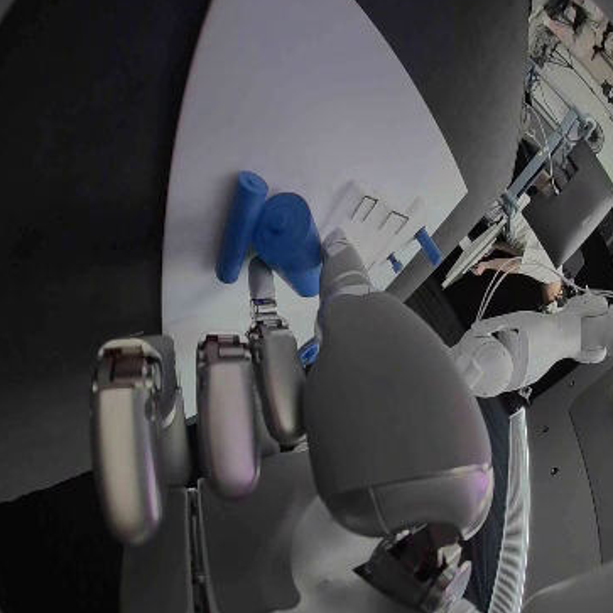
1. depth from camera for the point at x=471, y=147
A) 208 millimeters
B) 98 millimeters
A
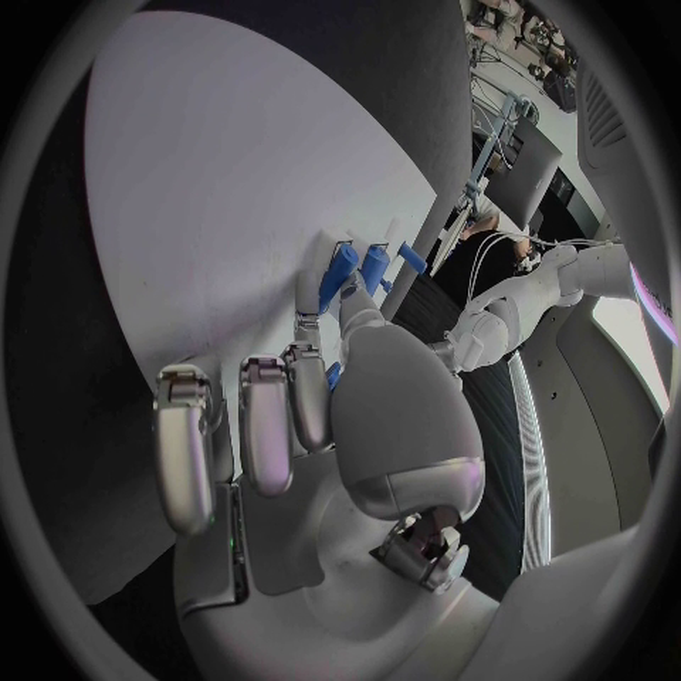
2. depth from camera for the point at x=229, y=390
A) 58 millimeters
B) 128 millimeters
B
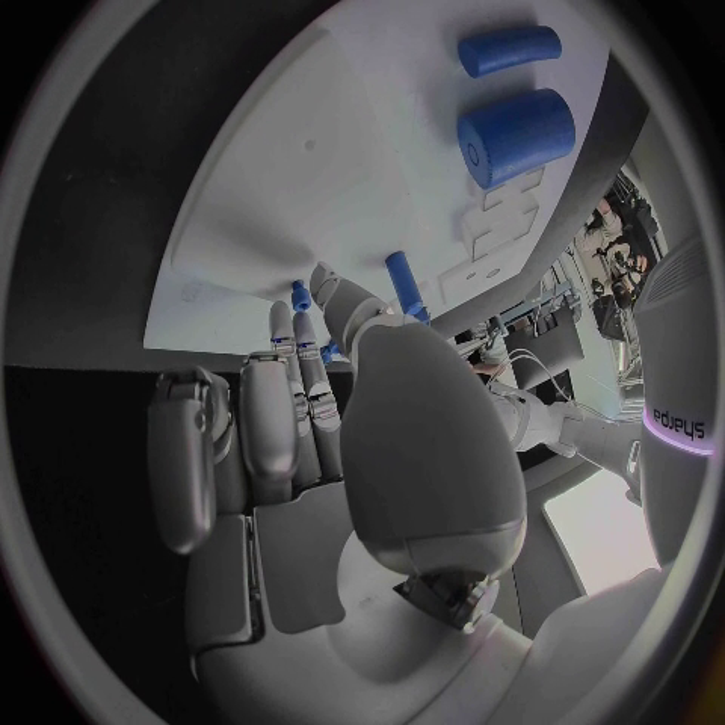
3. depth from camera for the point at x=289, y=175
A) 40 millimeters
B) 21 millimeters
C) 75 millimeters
C
